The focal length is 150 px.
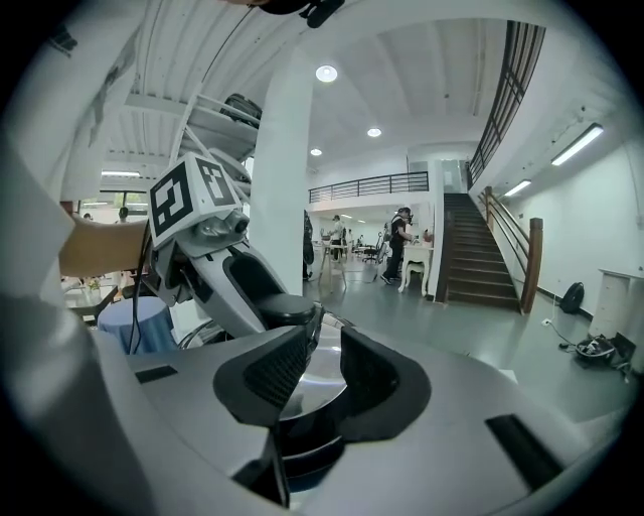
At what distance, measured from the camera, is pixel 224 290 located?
116 millimetres

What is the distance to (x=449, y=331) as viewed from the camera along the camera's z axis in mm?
1182

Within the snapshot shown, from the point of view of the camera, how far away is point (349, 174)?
6627 mm

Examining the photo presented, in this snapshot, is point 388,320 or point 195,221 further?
point 388,320

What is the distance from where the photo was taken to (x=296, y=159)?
2.683 feet

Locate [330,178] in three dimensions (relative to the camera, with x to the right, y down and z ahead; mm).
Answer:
(330, -3628, 7088)

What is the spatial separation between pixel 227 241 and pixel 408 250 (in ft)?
8.520

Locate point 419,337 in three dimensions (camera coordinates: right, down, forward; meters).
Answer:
(0.897, 0.798, 1.189)

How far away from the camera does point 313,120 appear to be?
487.7cm

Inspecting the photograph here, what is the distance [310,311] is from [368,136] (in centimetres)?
758.2

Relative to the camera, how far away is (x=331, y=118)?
4780 millimetres

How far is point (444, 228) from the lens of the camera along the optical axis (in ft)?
5.766

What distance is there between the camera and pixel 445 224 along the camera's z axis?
1.746 metres

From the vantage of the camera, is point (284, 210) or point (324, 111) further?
point (324, 111)

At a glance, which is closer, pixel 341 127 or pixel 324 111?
pixel 324 111

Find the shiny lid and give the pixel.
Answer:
(323,388)

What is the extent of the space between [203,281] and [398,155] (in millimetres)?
7604

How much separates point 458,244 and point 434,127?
5734mm
